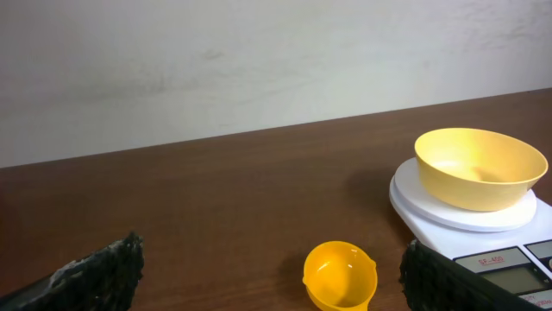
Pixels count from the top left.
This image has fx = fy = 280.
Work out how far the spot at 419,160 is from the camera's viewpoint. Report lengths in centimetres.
30.8 centimetres.
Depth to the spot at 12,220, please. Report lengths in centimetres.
It's 42.5 centimetres away.
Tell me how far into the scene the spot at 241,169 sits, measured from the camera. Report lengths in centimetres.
Close to 48.9 centimetres.
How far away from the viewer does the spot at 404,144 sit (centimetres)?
Around 50.6 centimetres.
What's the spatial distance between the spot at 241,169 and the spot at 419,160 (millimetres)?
Somewhere around 284 millimetres.
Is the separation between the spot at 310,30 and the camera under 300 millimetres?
No.
